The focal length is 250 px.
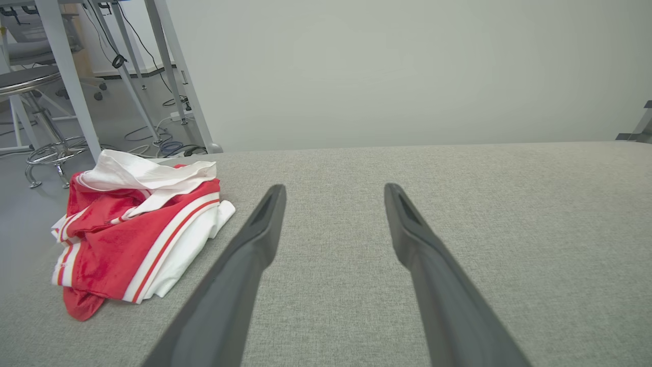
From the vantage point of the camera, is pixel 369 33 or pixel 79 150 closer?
pixel 369 33

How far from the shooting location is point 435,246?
0.238 feet

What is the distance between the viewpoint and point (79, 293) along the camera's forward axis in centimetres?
21.6

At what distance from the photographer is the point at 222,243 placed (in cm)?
28.1

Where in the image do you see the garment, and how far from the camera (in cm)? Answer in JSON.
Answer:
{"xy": [135, 230], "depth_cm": 24.2}

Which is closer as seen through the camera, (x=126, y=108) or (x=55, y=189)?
(x=55, y=189)

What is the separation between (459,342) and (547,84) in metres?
0.748

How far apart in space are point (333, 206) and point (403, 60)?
1.384ft

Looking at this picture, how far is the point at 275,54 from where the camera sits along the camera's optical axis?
1.912 feet

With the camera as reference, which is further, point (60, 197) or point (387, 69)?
point (60, 197)

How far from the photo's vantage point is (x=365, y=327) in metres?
0.204

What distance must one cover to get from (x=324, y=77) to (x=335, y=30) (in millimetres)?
103

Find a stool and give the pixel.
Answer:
(30,82)

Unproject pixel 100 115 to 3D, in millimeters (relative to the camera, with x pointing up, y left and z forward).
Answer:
(432, 1633, 1755)

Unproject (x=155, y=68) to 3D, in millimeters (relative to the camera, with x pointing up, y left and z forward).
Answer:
(1175, 1863, 2679)

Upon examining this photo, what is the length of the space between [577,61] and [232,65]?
79.7cm

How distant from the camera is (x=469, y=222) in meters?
0.284

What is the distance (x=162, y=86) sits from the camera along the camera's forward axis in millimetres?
2297

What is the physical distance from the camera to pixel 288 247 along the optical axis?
27.0 cm
